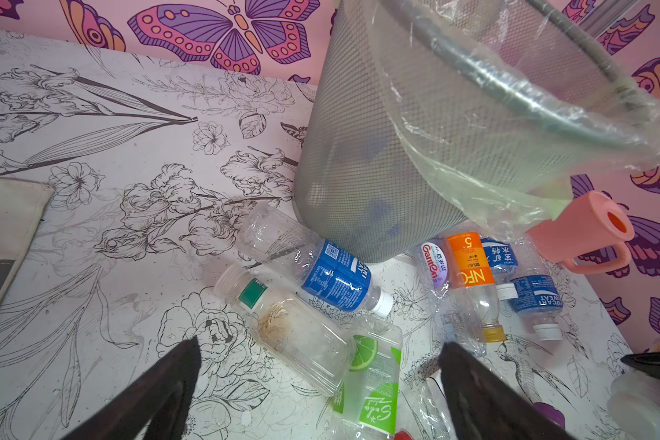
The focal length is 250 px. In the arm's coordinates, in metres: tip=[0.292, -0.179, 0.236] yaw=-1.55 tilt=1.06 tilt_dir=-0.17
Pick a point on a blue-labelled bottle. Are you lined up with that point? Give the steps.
Blue-labelled bottle: at (334, 278)
Going straight down, the gripper lands at: (257, 373)
Error right in the image ≈ 0.070 m
Error up in the image ≈ 0.088 m
Image right, in the arm's axes = (cos(yaw), sin(yaw)) = (cos(-1.55), sin(-1.55)) = (0.021, -1.000)
Image up, in the arm's axes = (-sin(yaw), cos(yaw)) = (1.000, 0.021)
Move = error right × image right + error up × image up = 0.070 × (0.021, -1.000) + 0.088 × (1.000, 0.021) = (0.089, -0.068) m
Target = tip + move = (0.292, -0.179) + (0.089, -0.068) = (0.381, -0.247) m
Distance to move = √(0.089² + (-0.068)²) = 0.112 m
Lined up (within 0.02 m)? 0.112 ≥ 0.02, so no
